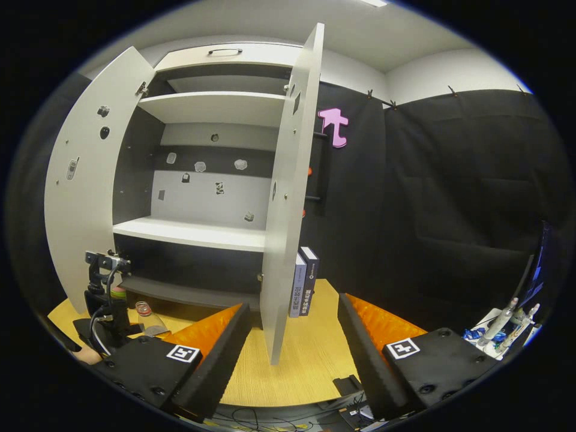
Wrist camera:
In camera coordinates, the surface at [281, 253] has a depth of 10 inches.
The segment joining the surface at [147, 127] and the surface at [383, 218] has a length of 51 inches.
Of the surface at [383, 218] and the surface at [147, 127], the one with the larger depth is the surface at [383, 218].
Relative to the camera, the surface at [396, 171] sits at a depth of 40 inches.
The camera is separated from the surface at [230, 131] by 28 inches.
The surface at [293, 249] and the surface at [396, 171] sit about 43 inches from each other.
The estimated depth of the surface at [293, 249] from the camera is 9 inches.
